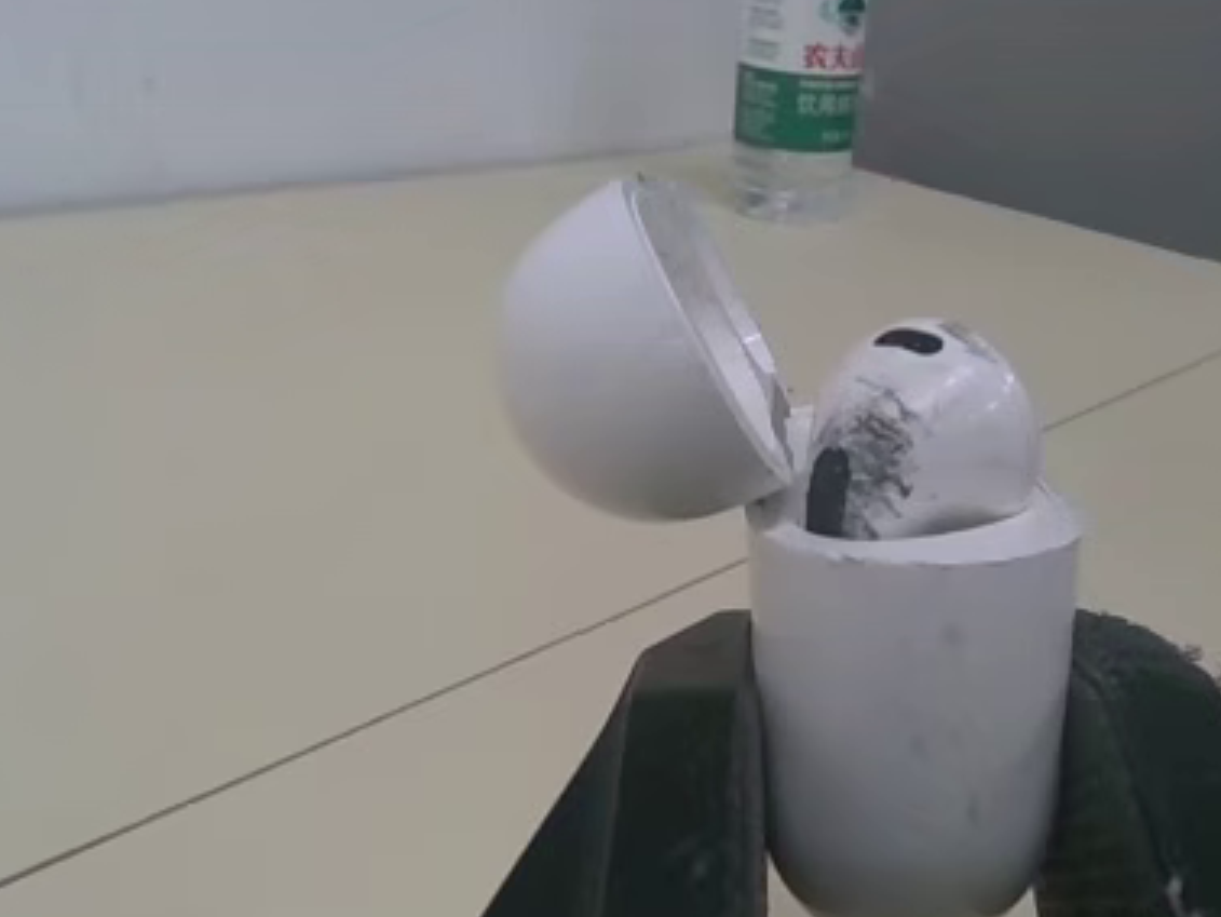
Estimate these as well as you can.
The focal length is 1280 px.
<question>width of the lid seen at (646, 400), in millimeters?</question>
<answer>Approx. 16 mm.</answer>
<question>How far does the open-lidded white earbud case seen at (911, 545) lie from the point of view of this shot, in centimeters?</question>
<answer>Approx. 7.2 cm.</answer>
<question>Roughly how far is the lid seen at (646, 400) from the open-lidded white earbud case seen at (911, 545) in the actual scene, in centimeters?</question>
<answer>Approx. 1.7 cm.</answer>
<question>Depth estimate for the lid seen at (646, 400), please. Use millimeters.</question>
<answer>Approx. 73 mm.</answer>
